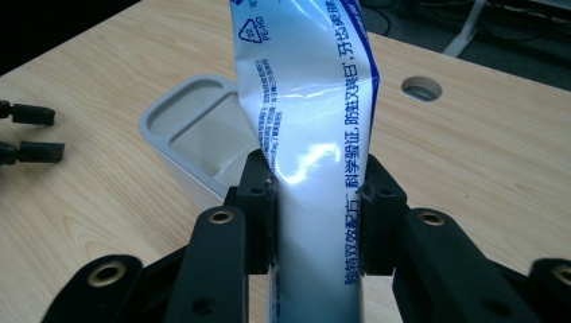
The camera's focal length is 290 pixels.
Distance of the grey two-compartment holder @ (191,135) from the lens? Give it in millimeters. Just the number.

216

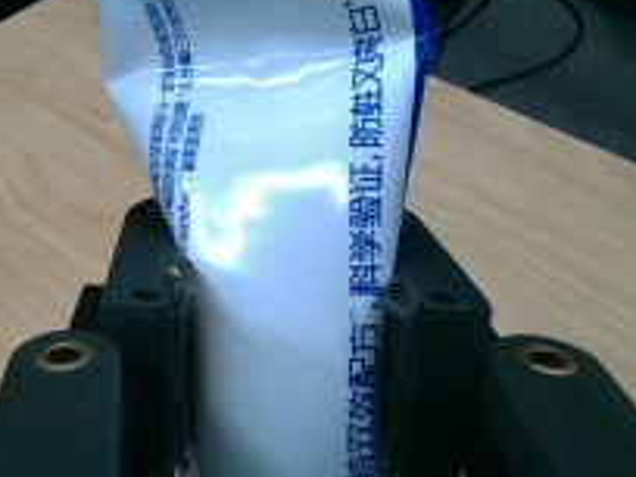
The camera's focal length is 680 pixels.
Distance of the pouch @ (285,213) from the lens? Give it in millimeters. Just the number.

78

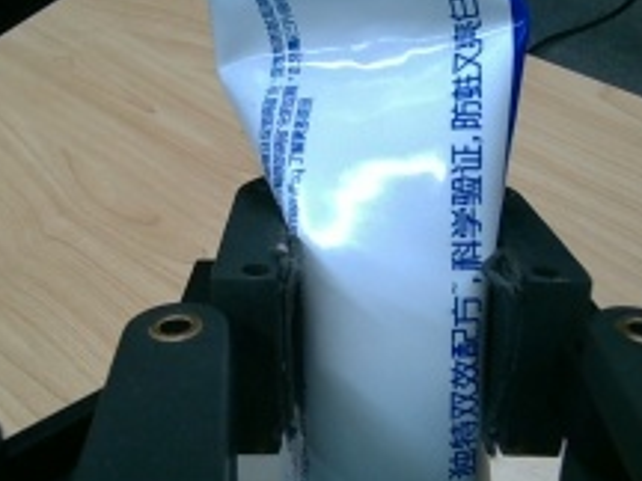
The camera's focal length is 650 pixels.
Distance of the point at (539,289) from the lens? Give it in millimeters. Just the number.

73

